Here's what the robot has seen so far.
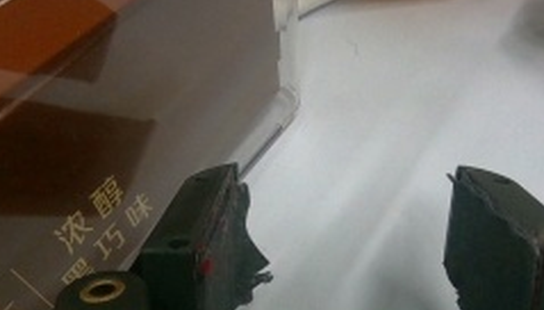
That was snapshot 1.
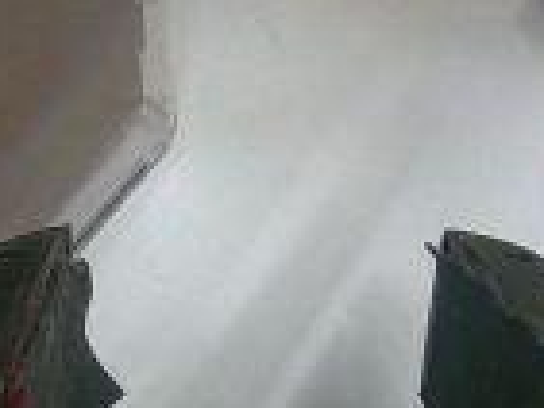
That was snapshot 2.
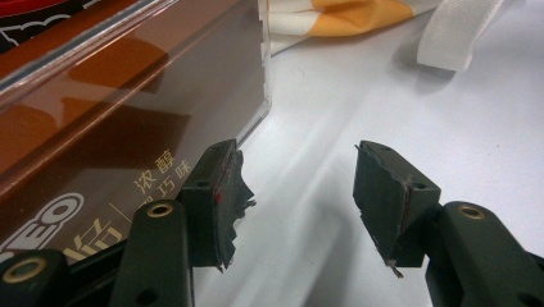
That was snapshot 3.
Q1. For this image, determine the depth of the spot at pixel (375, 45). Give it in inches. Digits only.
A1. 7.1

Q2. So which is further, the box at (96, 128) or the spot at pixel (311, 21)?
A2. spot at pixel (311, 21)

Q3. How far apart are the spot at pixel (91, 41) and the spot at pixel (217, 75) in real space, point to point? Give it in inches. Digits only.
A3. 2.0

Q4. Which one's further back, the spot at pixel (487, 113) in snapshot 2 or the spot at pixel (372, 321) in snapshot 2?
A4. spot at pixel (487, 113) in snapshot 2

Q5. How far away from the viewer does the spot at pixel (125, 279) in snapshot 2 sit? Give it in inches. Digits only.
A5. 5.2

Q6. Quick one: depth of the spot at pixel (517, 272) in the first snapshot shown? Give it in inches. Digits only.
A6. 2.7

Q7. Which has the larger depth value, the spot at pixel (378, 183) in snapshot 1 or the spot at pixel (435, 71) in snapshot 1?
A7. spot at pixel (435, 71) in snapshot 1

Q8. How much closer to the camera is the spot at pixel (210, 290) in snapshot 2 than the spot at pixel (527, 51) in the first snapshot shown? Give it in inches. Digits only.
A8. 1.2

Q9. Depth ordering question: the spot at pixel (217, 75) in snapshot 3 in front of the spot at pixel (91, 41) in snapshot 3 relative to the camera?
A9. No

